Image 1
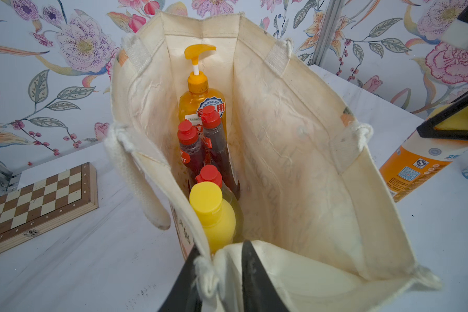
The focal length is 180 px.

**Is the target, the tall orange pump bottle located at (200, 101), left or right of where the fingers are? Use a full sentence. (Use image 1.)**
The tall orange pump bottle located at (200, 101) lies to the gripper's left.

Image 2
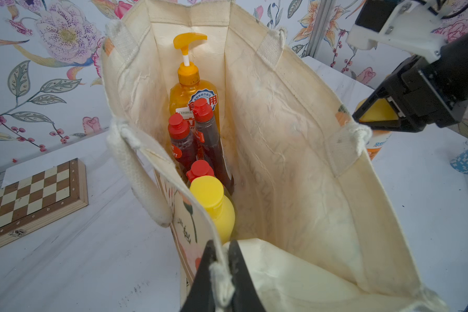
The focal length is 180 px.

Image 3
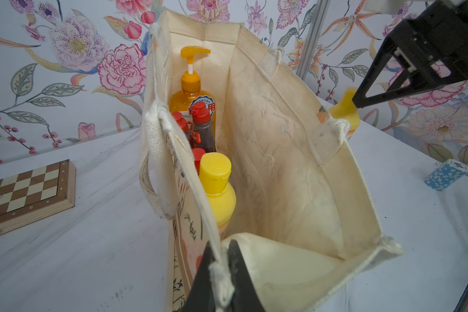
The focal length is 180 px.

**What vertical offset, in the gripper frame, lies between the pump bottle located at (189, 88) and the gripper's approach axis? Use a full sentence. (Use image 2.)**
In the gripper frame, the vertical correction needed to align with the pump bottle located at (189, 88) is 1.7 inches up.

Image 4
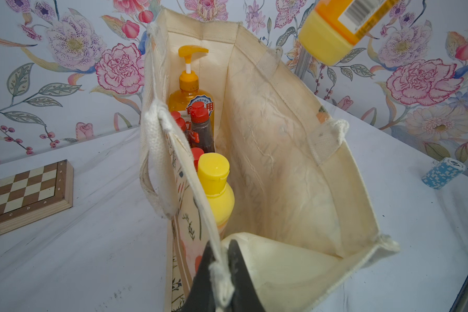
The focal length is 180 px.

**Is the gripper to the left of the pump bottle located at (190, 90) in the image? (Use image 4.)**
No.

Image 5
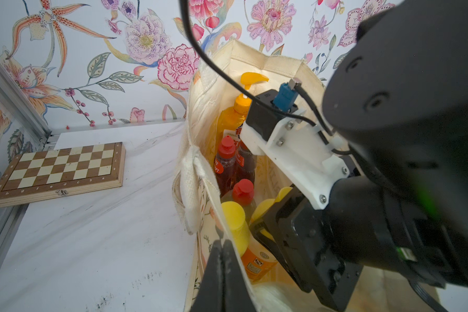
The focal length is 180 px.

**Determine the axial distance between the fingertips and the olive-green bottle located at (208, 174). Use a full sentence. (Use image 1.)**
The forward offset of the olive-green bottle located at (208, 174) from the gripper's fingertips along the tool axis is 4.4 inches.

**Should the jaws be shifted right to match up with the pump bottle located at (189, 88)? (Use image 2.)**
No.

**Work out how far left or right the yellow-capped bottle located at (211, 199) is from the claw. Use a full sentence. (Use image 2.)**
The left/right gap between the gripper fingers and the yellow-capped bottle located at (211, 199) measures 0.4 inches left.

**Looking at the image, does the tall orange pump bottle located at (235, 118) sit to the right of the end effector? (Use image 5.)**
Yes.

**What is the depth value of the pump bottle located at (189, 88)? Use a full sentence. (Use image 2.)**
From where the picture was taken, the pump bottle located at (189, 88) is about 11.4 inches away.

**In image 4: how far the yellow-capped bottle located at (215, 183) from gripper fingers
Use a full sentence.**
The gap from the gripper tips to the yellow-capped bottle located at (215, 183) is around 2.2 inches.

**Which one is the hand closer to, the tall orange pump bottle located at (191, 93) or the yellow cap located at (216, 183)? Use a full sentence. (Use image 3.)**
The jaws are nearer to one of the tall orange pump bottle located at (191, 93) and the yellow cap located at (216, 183), namely the yellow cap.

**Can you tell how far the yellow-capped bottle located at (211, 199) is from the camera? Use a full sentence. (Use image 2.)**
The scene depth at the yellow-capped bottle located at (211, 199) is 5.3 inches.

